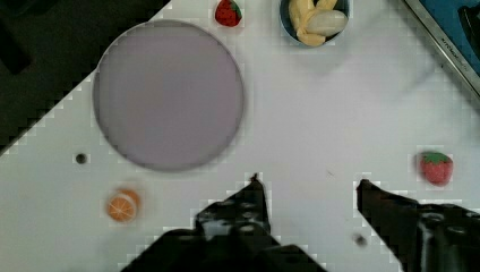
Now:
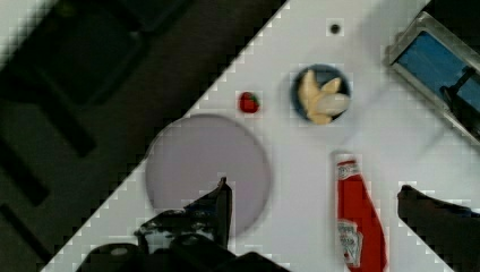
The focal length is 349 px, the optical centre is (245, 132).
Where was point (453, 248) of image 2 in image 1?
on the gripper
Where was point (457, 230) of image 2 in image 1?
on the gripper
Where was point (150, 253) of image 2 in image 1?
on the gripper
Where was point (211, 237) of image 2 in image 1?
on the gripper
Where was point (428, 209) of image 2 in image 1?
on the gripper
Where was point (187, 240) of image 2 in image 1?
on the gripper
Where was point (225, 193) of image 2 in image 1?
on the gripper
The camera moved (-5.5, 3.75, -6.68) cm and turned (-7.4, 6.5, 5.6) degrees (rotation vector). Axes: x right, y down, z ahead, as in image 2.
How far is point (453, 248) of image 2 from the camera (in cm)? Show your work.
Same point in image 1: it moves with the camera, so can't triangulate
Depth ≈ 12.8 cm
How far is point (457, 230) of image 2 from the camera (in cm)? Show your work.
Same point in image 1: it moves with the camera, so can't triangulate
Depth ≈ 12.6 cm
